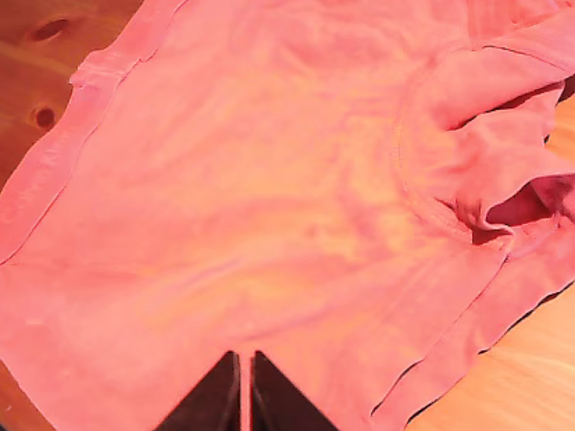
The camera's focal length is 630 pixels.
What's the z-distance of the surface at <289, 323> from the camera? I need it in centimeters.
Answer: 25.9 cm, roughly.
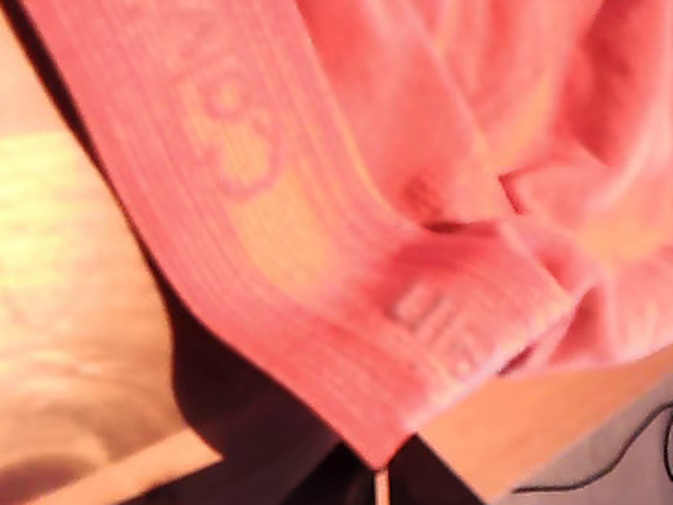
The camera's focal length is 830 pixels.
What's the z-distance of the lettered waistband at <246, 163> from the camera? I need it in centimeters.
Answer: 12.0 cm, roughly.
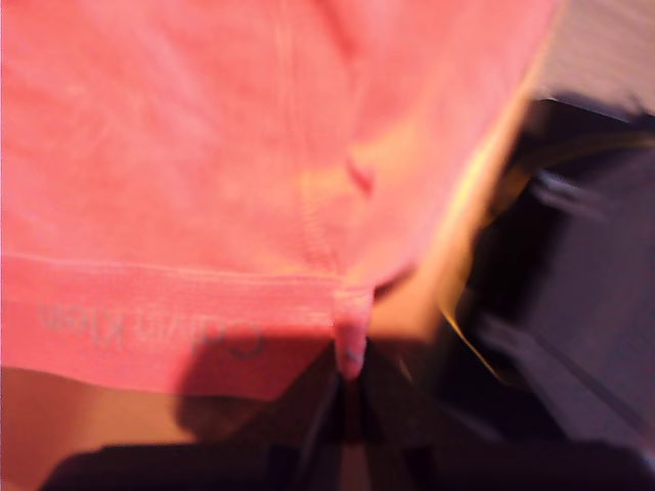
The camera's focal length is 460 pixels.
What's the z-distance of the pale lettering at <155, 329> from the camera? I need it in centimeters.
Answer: 13.8 cm, roughly.
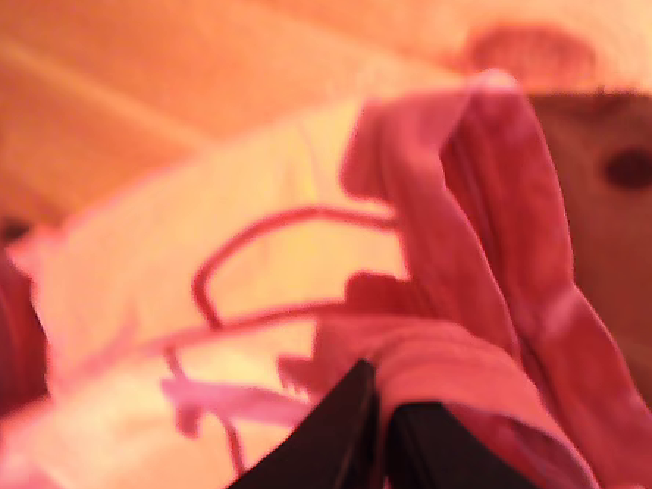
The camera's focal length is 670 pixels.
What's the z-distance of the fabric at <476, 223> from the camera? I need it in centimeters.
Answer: 18.1 cm, roughly.
